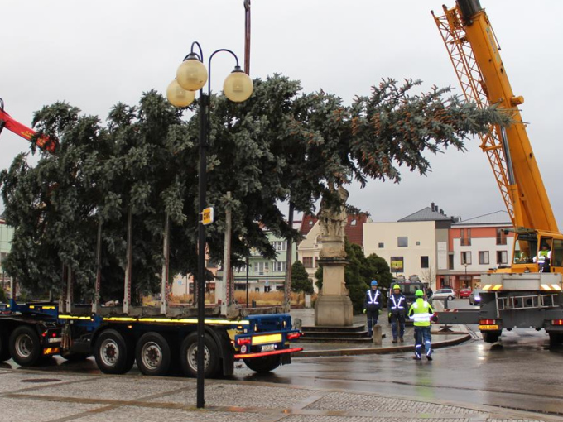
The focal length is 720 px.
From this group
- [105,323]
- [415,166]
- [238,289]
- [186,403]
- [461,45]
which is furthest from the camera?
[238,289]

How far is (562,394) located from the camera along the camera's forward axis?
467 inches

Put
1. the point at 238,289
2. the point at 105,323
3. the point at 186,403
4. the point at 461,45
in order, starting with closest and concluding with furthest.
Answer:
1. the point at 186,403
2. the point at 105,323
3. the point at 461,45
4. the point at 238,289

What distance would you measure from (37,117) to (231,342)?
12.9 meters

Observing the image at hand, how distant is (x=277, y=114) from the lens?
847 inches

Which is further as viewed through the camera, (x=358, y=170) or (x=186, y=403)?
(x=358, y=170)

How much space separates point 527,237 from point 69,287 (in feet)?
48.0

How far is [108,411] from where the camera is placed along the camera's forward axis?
9636 mm

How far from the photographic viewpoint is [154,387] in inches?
480

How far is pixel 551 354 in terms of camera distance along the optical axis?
18538mm

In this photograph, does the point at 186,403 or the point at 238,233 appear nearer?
the point at 186,403

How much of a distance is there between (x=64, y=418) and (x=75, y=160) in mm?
13544

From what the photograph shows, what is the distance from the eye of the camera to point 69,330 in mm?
15781

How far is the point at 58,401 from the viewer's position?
10.5m

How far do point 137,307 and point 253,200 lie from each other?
5543 millimetres

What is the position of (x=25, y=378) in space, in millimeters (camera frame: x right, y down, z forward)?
(-4886, 3198, 13548)

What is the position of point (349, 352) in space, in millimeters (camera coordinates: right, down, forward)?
(1784, 3730, 19129)

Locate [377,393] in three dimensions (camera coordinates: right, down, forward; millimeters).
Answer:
(1500, 2851, 11403)

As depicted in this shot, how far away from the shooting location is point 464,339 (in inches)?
940

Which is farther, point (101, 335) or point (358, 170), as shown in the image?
point (358, 170)

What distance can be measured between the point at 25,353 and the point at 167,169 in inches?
308

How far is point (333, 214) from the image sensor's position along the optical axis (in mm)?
22922

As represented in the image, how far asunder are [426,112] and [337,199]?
149 inches
